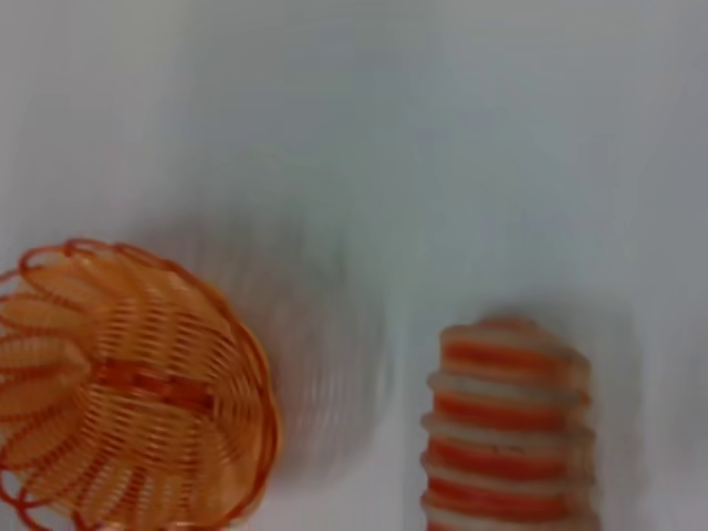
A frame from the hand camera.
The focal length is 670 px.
the depth at the surface at 608,155 (mm)? Just the number. -> 265
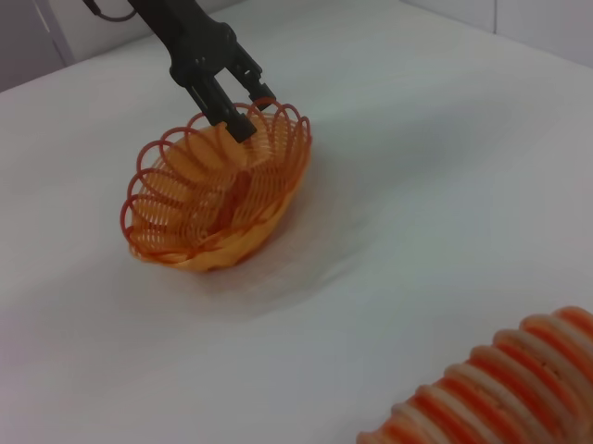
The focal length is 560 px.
the depth at the surface at 158,84 (mm)? Just the number. -> 675
